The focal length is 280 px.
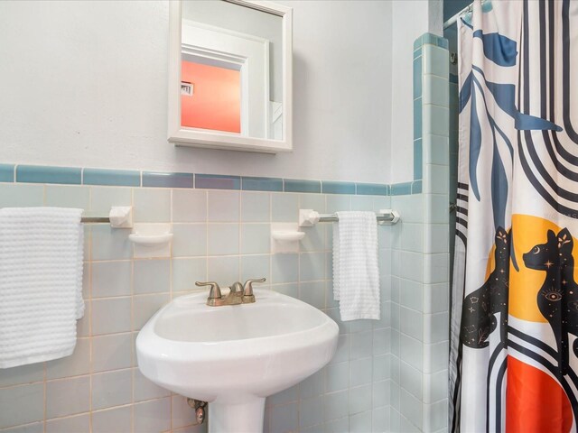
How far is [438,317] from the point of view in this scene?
39.6 inches

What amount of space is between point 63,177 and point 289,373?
2.62 ft

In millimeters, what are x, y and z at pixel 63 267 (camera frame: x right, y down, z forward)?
(-582, 132, 712)

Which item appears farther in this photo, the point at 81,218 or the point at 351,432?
the point at 351,432

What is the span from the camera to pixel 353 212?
3.31 feet

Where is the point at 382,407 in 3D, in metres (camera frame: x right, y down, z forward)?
(0.39, 0.79, 1.14)

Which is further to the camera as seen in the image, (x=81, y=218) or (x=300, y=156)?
(x=300, y=156)

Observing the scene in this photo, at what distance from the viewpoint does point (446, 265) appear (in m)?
1.02

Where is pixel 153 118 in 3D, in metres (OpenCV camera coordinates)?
(-0.43, -0.31, 0.86)

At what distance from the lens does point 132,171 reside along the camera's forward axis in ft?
2.76

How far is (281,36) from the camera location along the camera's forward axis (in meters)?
0.94

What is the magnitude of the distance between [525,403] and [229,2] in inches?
59.7

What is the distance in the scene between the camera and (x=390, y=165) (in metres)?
1.17

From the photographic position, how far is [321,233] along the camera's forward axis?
106 centimetres

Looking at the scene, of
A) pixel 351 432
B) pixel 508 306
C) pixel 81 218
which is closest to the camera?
pixel 81 218

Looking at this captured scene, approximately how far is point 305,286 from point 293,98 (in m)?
0.70

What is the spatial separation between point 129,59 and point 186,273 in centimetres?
69

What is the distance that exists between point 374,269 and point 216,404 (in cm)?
66

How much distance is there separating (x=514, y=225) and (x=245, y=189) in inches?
33.6

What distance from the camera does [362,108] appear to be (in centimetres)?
113

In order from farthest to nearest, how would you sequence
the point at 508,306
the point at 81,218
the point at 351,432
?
1. the point at 351,432
2. the point at 508,306
3. the point at 81,218

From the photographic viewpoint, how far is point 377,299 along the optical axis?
1.00 metres

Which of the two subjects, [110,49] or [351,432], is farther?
[351,432]
